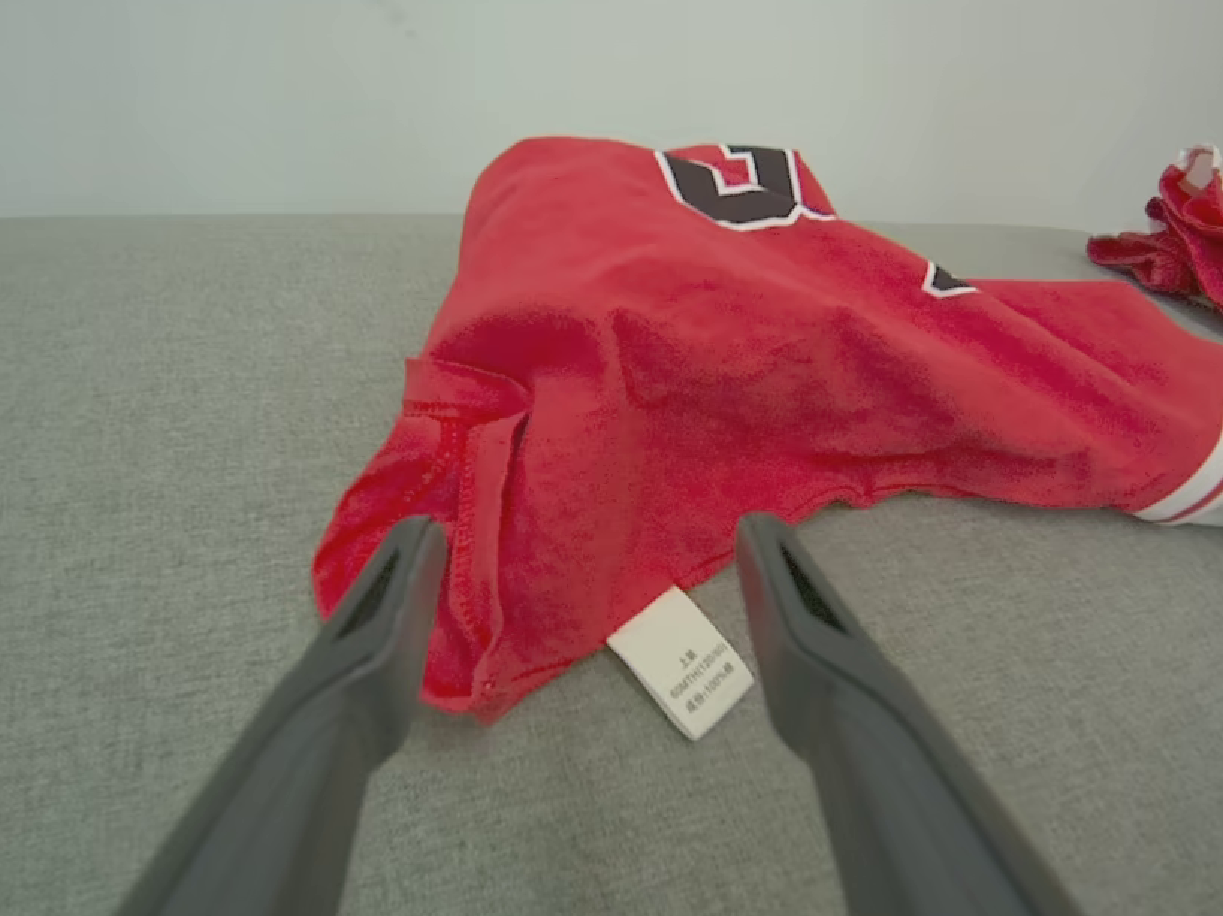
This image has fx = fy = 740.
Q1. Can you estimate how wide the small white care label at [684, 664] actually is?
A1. I'd say 0.030m.

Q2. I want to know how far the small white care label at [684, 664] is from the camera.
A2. 0.176m or so.

